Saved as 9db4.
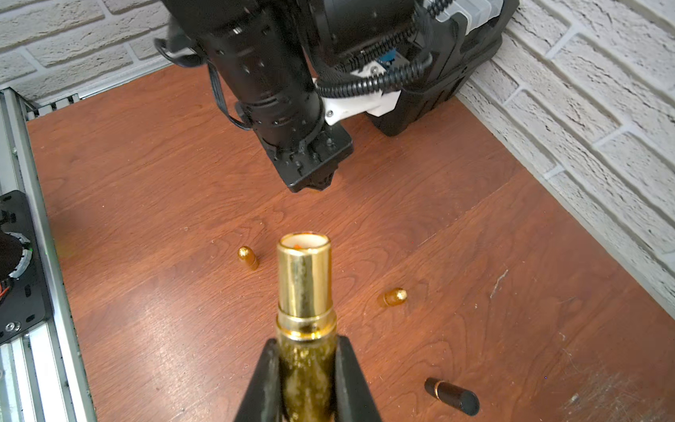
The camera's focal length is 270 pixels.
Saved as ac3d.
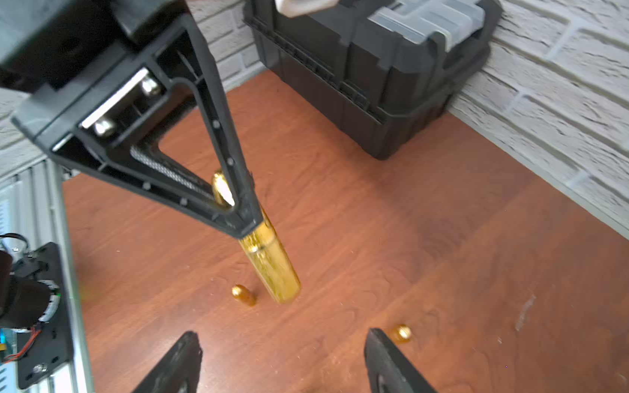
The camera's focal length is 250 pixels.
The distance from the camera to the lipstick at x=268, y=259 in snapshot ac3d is 0.13m.
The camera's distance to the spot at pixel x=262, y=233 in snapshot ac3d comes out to 0.12m.
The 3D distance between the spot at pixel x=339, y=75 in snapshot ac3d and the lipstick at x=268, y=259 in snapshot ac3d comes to 0.34m.
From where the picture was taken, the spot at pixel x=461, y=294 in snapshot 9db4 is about 0.40m away.
